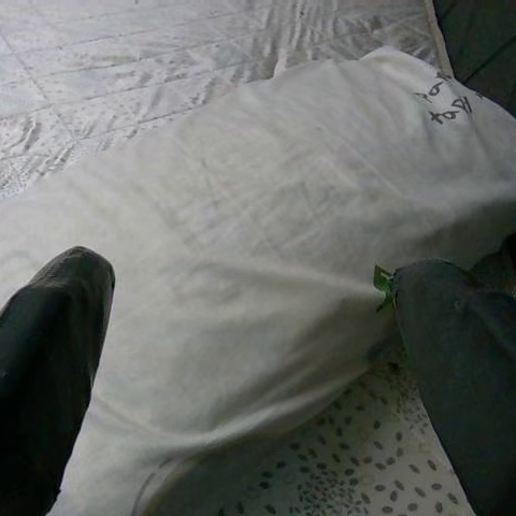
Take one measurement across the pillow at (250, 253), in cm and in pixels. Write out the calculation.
Real span ≈ 28.9 cm
Endpoints: (174, 122), (334, 397)
Apparent span = √((334 − 174)² + (397 − 122)²) = 318 px
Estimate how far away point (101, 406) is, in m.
0.27
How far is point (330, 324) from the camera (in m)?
0.32
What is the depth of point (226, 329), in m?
0.29
